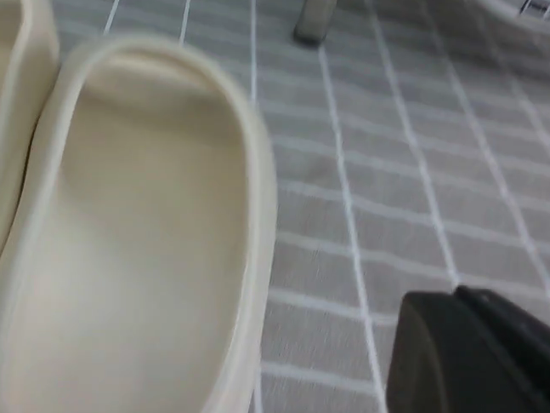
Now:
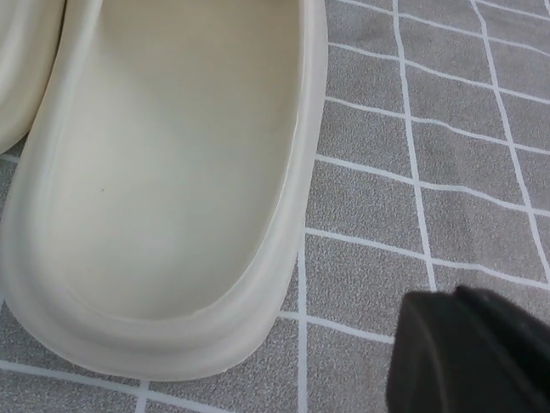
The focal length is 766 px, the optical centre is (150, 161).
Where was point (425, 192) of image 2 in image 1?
[375, 325]
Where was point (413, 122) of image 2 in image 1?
[360, 258]
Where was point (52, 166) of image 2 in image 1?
[12, 312]
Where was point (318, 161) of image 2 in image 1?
[270, 299]
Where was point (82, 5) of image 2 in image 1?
[42, 156]
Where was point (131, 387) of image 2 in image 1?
out of view
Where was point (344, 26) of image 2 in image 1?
[292, 166]
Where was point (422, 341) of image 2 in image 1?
on the gripper
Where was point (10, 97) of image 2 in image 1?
out of view
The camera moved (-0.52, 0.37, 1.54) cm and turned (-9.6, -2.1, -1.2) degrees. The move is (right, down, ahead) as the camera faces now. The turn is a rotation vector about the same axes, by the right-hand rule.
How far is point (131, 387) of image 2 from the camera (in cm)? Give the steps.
Match in image 1: out of view, so can't triangulate
Depth: about 21.8 cm
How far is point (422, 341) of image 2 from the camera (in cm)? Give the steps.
Match in image 1: it moves with the camera, so can't triangulate
Depth: about 10.3 cm
